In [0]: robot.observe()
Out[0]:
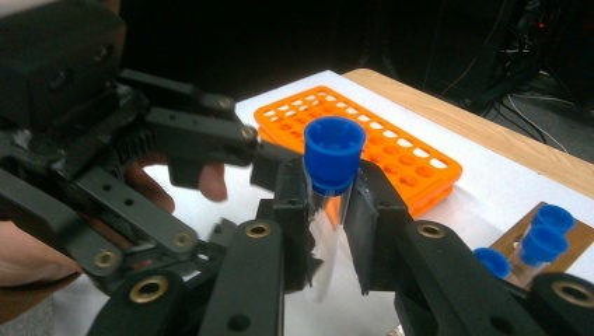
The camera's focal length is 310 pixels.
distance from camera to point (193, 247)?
9.6cm
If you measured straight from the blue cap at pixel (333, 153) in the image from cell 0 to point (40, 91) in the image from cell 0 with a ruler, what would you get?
10.7cm
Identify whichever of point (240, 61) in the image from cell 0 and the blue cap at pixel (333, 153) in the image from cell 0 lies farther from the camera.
point (240, 61) in the image from cell 0
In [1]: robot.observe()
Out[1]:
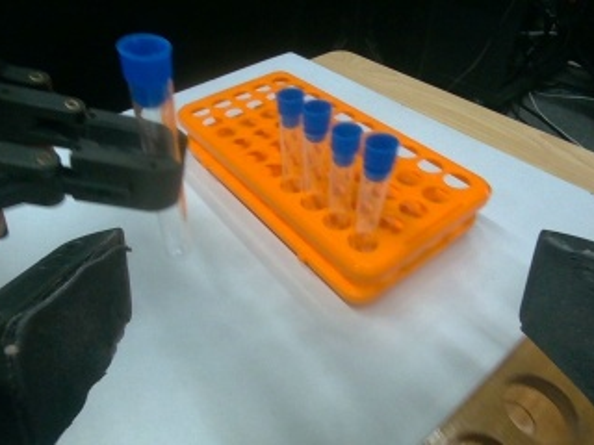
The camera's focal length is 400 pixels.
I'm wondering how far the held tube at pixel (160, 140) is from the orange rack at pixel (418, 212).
17.5cm
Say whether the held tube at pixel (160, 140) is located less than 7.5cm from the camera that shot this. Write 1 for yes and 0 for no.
0
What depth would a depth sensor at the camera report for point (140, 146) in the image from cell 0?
14.0cm
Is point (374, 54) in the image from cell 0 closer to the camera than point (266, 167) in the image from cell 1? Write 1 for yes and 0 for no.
0
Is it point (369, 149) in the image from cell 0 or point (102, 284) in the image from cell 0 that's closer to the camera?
point (102, 284) in the image from cell 0
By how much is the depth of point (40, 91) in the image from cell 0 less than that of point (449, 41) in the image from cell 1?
132.1cm
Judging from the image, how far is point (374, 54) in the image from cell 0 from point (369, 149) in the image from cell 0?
136.6cm
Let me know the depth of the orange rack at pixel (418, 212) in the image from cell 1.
26.3cm
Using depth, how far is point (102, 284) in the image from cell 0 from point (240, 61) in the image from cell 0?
110.5cm
